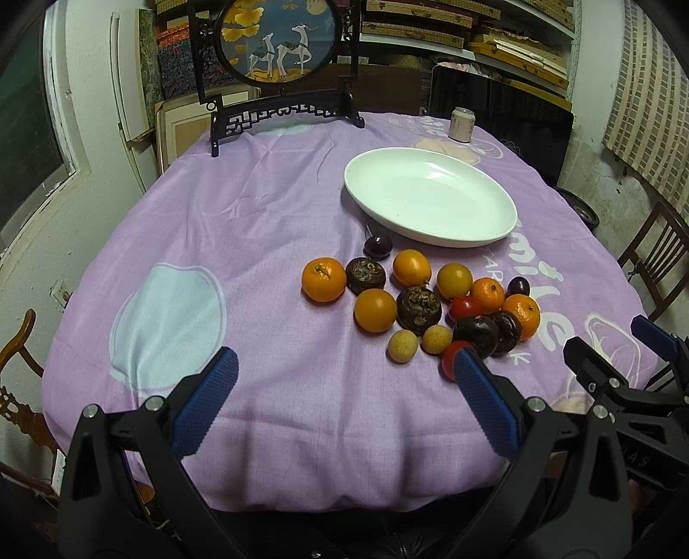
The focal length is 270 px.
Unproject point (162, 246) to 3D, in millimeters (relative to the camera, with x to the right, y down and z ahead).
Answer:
(-244, -36, 293)

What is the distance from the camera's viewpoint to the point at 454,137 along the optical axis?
609mm

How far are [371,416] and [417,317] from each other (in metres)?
0.092

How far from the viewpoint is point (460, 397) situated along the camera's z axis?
182 millimetres

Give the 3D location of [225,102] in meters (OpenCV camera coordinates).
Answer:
(-0.614, -0.879, 1.058)

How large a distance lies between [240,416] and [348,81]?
75.0cm

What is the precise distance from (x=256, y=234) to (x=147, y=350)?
0.184 metres

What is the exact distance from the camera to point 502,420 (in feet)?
0.204

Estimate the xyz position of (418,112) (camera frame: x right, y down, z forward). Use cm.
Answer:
(39.1, -85.1, 117.2)

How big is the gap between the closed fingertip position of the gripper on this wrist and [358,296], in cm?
9.6

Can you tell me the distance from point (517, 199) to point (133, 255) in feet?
2.097

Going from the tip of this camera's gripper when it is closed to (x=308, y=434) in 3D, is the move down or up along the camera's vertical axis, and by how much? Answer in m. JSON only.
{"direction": "down", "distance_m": 0.078}

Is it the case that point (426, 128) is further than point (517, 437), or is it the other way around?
point (426, 128)

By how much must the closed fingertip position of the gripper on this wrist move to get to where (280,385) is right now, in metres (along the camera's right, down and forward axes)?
(-0.049, 0.051, 0.055)

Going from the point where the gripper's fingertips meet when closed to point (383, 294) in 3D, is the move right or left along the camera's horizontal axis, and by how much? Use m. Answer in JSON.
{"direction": "right", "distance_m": 0.033}

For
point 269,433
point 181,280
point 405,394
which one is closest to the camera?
point 269,433

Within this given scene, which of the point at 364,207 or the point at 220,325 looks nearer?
the point at 220,325

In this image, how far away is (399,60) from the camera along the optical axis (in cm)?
103.6

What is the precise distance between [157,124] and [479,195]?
1616 millimetres

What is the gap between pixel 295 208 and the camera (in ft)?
1.136

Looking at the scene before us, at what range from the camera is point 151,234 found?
12.25 inches

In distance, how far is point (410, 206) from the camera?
0.355m

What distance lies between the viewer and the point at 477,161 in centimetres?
50.3

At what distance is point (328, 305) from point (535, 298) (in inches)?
9.51

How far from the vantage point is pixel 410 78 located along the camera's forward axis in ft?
3.439

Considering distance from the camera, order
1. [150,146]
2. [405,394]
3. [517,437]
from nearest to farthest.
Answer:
[517,437] < [405,394] < [150,146]
